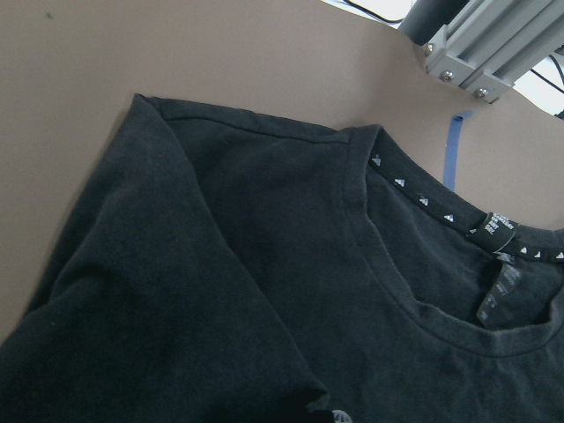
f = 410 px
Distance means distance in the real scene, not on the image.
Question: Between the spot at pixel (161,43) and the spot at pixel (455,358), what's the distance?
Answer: About 10.3 in, straight-line.

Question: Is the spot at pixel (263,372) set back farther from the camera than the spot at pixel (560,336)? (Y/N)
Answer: N

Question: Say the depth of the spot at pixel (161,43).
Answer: The camera is 10.1 in from the spot at pixel (161,43).

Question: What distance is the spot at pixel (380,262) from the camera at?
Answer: It's 9.7 in away.

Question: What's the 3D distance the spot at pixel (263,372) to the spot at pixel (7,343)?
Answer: Looks like 4.3 in.

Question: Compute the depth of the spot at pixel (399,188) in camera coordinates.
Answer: 10.8 in or so.

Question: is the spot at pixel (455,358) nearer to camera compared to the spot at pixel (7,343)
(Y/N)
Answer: N

